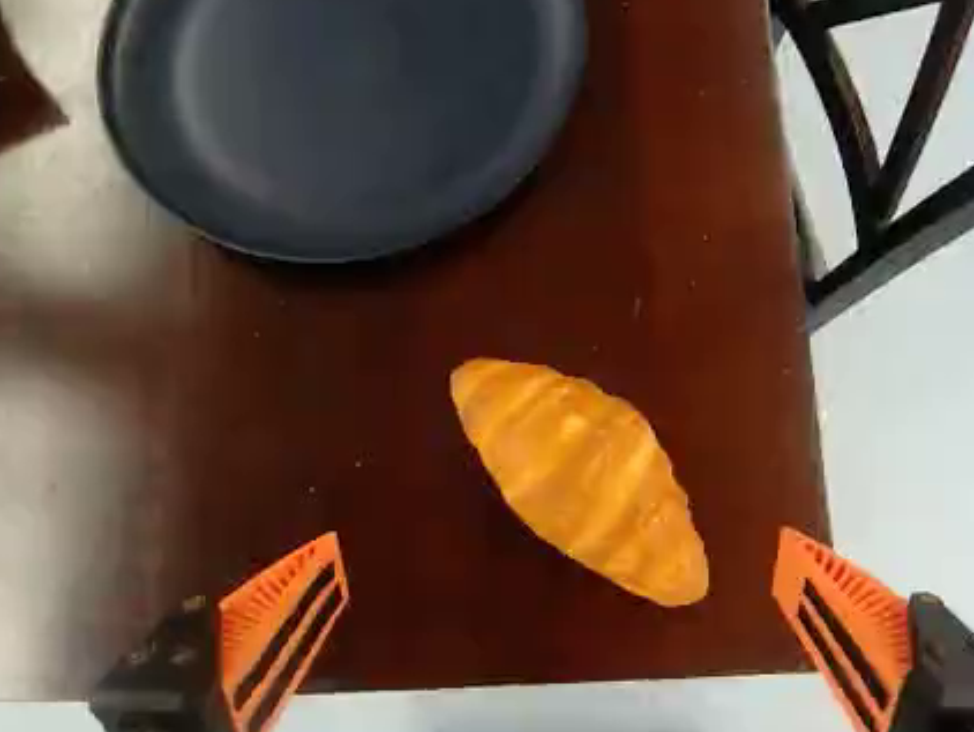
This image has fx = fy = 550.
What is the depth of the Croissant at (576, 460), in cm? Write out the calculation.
True size ≈ 12.1 cm
Edges: (516, 363), (664, 603)
Apparent size = sqrt((664 - 516)^2 + (603 - 363)^2) = 282 px
Depth = focal length * true size / apparent size = 550 * 12.1 / 282 = 23.6 cm
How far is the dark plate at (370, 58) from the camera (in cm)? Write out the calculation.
True size ≈ 25.7 cm
Edges: (100, 58), (582, 58)
Apparent size = 582 - 100 = 482 px
Depth = focal length * true size / apparent size = 550 * 25.7 / 482 = 29.3 cm
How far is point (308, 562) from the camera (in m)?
0.159
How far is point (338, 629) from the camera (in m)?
0.254
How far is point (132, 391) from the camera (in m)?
0.273
